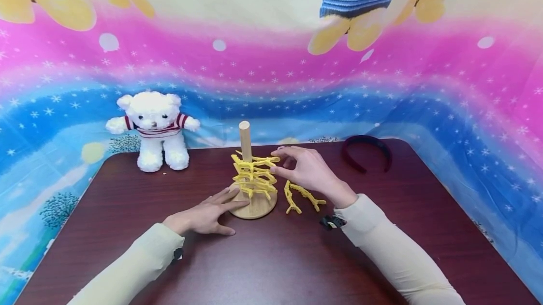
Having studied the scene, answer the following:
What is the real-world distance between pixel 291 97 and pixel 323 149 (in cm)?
25.5

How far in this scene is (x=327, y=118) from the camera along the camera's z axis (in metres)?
0.733

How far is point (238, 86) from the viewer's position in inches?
22.59

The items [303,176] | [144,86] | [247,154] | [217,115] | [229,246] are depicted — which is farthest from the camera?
[217,115]

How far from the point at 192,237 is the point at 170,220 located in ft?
0.386

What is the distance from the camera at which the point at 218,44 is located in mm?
468

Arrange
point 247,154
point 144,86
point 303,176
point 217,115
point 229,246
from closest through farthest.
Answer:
point 303,176 → point 247,154 → point 229,246 → point 144,86 → point 217,115

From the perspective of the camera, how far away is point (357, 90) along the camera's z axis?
67.1 centimetres

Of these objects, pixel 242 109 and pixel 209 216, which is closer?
pixel 209 216

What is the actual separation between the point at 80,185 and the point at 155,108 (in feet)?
1.126

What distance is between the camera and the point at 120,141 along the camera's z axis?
0.697m

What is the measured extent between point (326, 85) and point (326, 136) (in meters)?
0.218

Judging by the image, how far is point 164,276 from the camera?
474 mm

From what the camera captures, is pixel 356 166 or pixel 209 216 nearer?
pixel 209 216

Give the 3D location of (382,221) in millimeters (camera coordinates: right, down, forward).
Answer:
(185, 127, 386)

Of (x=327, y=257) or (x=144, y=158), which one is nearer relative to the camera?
(x=327, y=257)

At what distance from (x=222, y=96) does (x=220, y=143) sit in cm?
19.8

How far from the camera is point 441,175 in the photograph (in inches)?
26.65

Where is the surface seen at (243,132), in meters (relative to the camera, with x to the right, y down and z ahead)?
(-0.052, -0.042, 0.420)

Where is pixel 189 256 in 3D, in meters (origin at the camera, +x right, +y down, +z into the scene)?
(-0.180, 0.255, 0.502)

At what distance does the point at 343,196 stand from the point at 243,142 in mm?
211

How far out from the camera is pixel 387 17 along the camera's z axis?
18.55 inches

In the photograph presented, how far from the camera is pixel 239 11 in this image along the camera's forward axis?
16.36 inches
